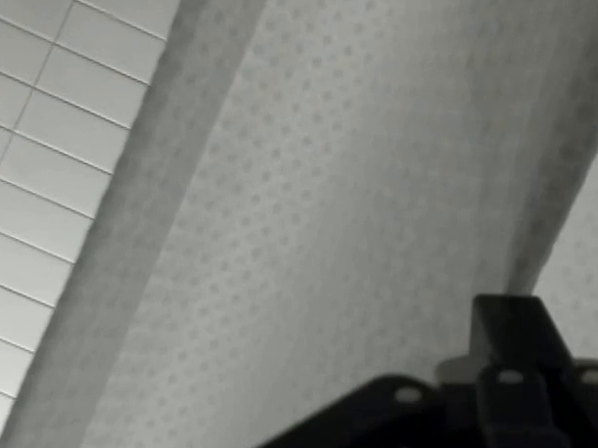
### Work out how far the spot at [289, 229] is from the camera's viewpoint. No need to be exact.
23 centimeters

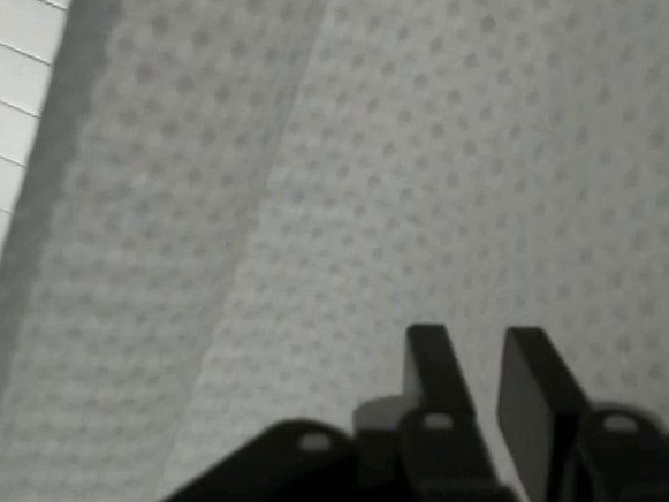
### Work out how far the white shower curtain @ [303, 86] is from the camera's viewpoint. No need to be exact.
19 centimeters

